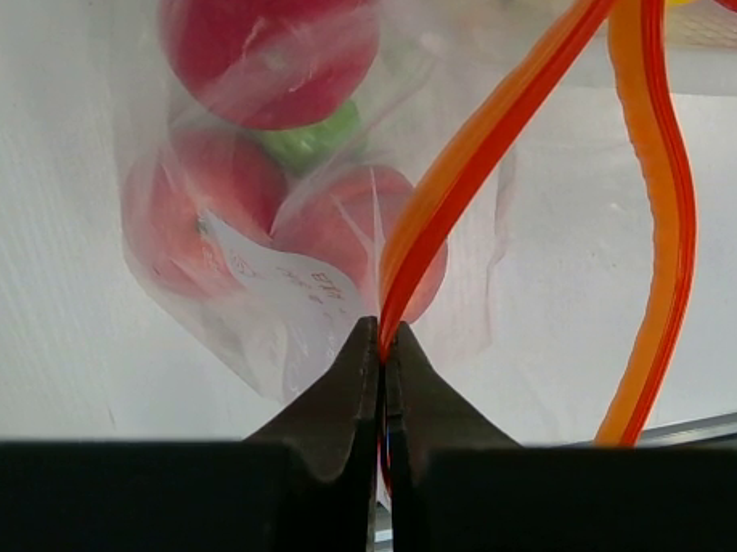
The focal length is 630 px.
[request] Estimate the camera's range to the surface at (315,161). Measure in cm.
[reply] 29.8
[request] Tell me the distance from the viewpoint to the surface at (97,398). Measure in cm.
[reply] 37.1
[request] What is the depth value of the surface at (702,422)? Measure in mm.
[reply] 426
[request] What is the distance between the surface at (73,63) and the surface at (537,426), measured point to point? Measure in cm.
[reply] 34.2
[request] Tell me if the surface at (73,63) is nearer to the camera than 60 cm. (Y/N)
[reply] Y
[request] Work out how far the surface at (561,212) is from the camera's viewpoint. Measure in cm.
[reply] 35.5
